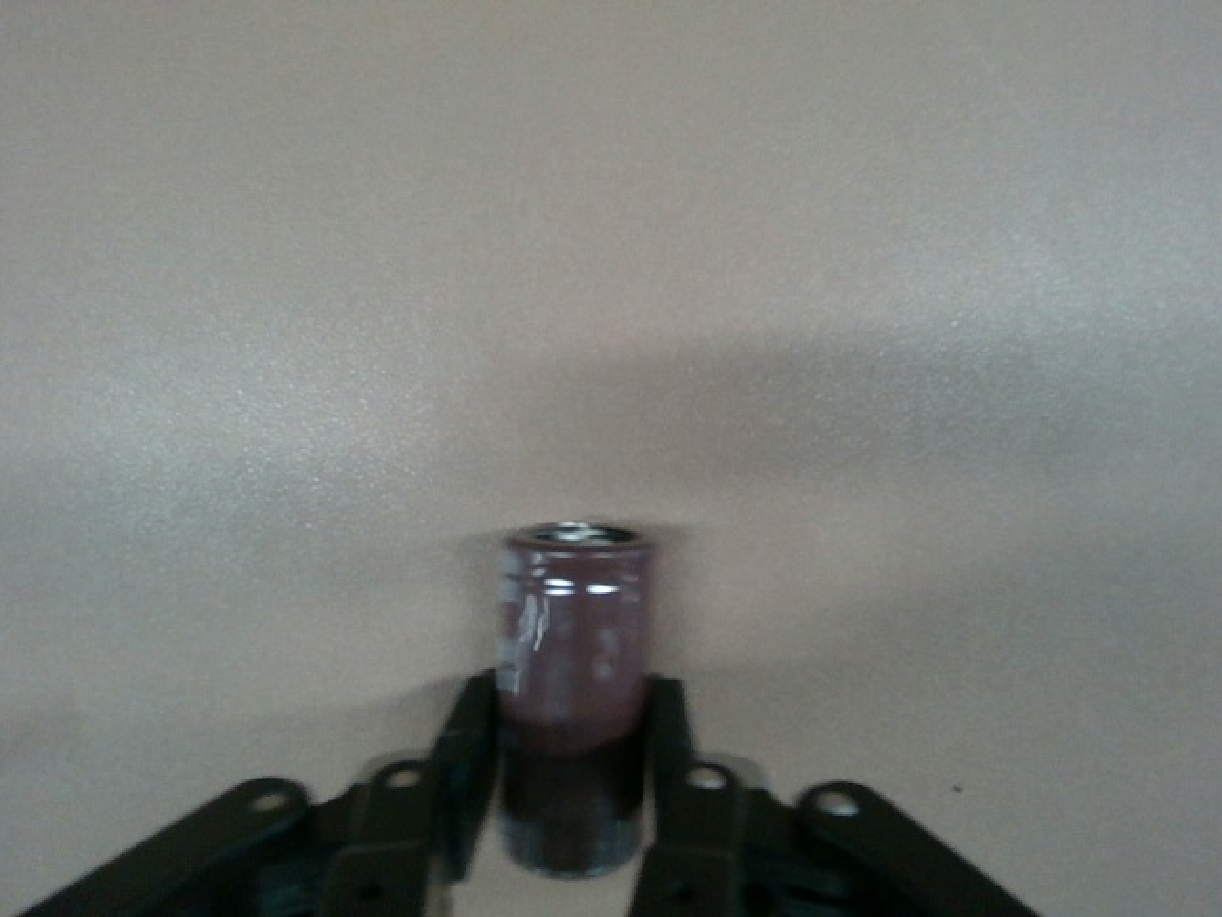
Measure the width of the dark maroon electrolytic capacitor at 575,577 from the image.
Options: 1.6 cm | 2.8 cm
2.8 cm

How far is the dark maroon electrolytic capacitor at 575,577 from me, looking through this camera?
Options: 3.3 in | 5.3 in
5.3 in

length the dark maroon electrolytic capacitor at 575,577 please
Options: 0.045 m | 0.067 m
0.067 m

